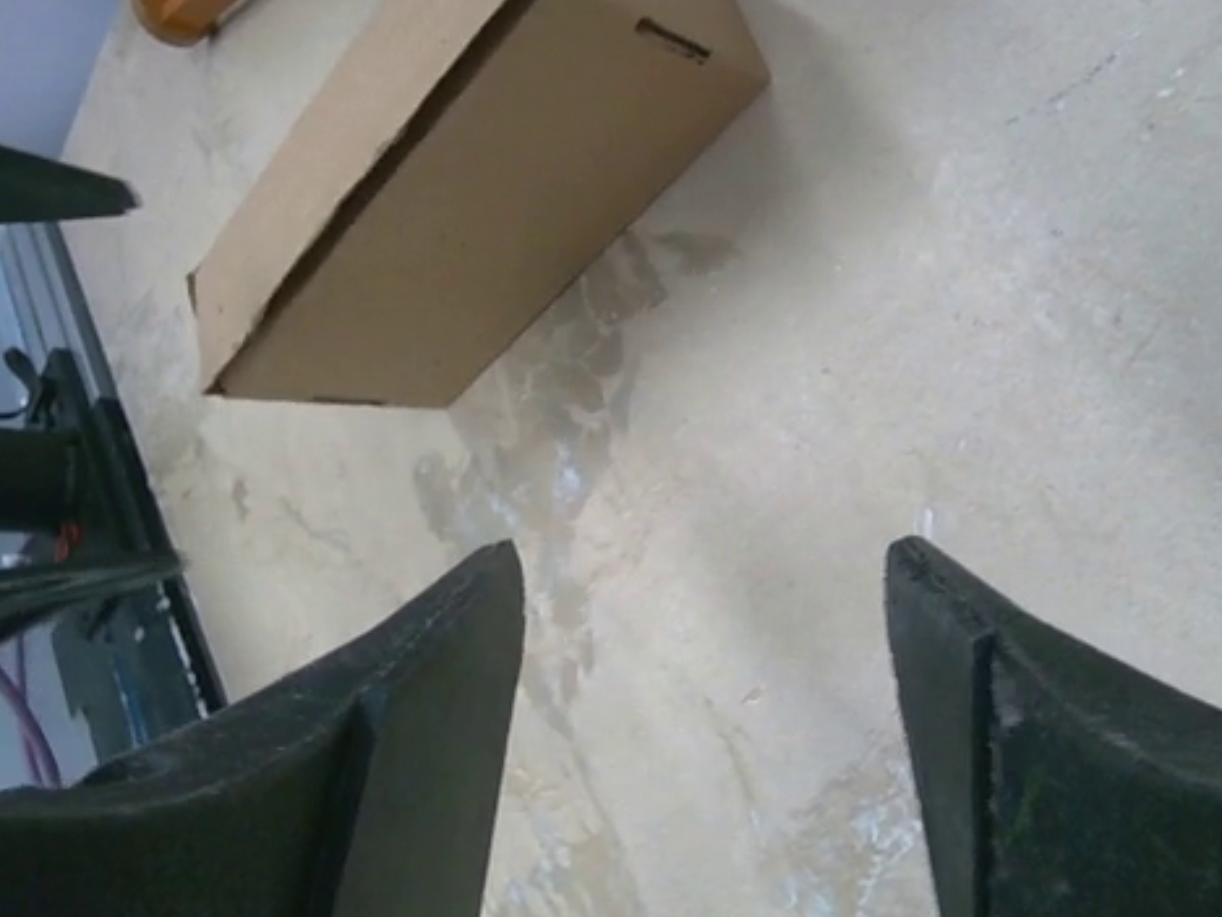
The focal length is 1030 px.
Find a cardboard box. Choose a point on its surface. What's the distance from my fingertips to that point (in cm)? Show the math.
Where the fingertips would meet: pixel (698, 557), depth: about 15.0 cm
Cardboard box: pixel (560, 56), depth: about 26.4 cm
Forward = object depth - fingertip depth = 26.4 - 15.0 = 11.4 cm
Right of the fingertips: about -3.7 cm
Down from the fingertips: about -11.7 cm
Total distance = sqrt(forward^2 + right^2 + down^2) = sqrt(11.4^2 + (-3.7)^2 + (-11.7)^2) = 16.7 cm
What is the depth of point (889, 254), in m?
0.278
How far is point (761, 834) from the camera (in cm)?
28.7
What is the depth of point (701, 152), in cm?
32.7
